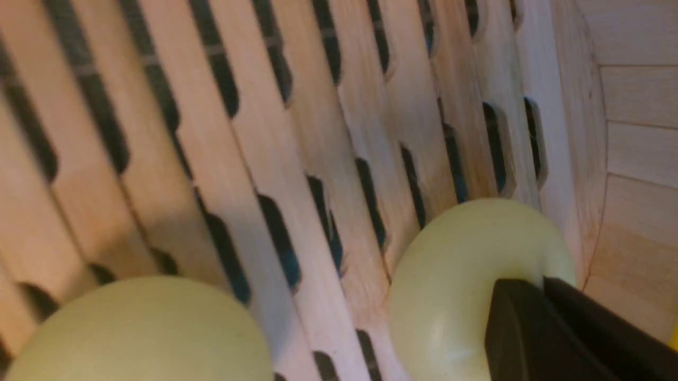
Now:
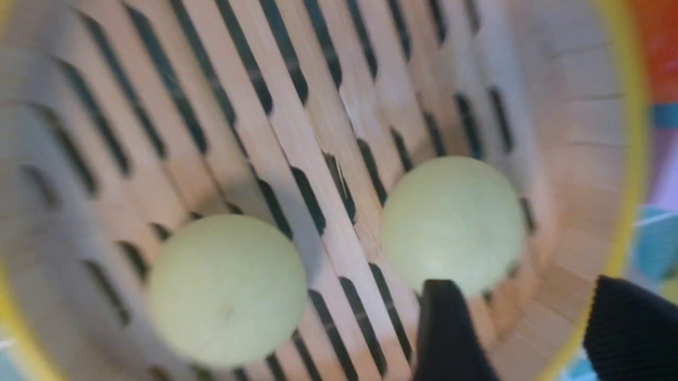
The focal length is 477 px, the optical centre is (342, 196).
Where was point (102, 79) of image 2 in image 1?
out of view
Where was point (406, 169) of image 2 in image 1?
[415, 202]
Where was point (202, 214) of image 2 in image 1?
[108, 268]
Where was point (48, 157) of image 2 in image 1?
out of view
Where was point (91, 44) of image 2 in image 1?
out of view
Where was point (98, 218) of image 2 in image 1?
out of view
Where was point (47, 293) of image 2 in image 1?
out of view
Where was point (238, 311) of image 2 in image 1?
out of view
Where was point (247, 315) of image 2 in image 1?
out of view
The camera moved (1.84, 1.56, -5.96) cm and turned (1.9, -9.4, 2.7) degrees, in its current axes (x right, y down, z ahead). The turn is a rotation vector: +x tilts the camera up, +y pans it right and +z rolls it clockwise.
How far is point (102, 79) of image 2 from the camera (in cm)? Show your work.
In image 1: out of view, so can't triangulate
Estimated depth ≈ 16.0 cm
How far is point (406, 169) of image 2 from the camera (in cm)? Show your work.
In image 1: (415, 202)
Lens distortion: small
Corrected for the turn = (415, 202) rotated by (-1.9, 9.4, -2.7) degrees = (499, 213)
Parallax in x = 499 − 406 = 93 px
Pixels from centre = 499 − 342 = 157 px
Depth = (focal length × move right − pixels from centre × move ahead) ÷ parallax = (477 × 1.84 − 157 × (-5.96)) ÷ 93 = (877.68 − (-935.72)) ÷ 93 = 1813.4 ÷ 93 = 19.5 cm
